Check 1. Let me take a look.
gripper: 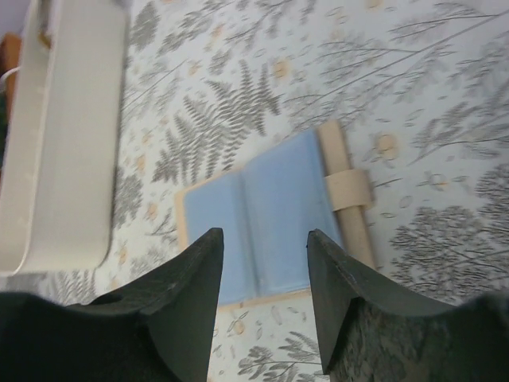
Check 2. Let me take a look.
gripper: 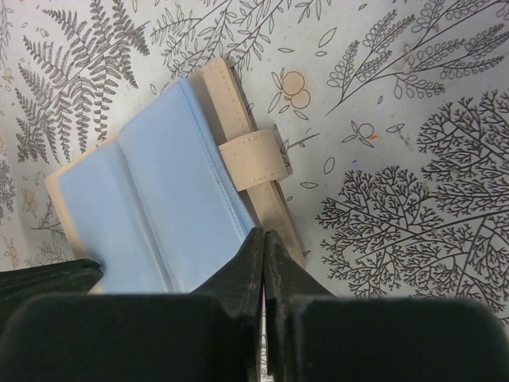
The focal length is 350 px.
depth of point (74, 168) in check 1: 34.8 centimeters
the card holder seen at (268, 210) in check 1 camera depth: 23.2 centimeters
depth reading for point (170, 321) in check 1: 7.0 centimeters
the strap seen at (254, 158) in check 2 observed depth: 14.4 centimeters
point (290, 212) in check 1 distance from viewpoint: 21.8 centimeters
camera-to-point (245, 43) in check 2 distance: 15.3 centimeters
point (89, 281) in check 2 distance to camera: 21.3 centimeters
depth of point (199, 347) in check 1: 9.8 centimeters
